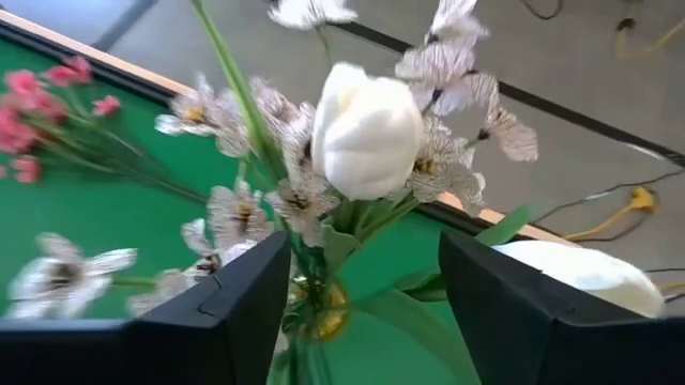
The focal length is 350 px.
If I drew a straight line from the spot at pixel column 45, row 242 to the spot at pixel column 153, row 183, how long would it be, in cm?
13 cm
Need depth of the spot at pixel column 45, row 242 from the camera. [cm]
39 cm
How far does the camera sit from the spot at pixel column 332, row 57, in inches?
63 in
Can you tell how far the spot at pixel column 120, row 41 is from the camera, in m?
1.55 m
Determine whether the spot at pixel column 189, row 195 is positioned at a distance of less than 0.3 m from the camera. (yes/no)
no
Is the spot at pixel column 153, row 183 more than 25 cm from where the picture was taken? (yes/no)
yes
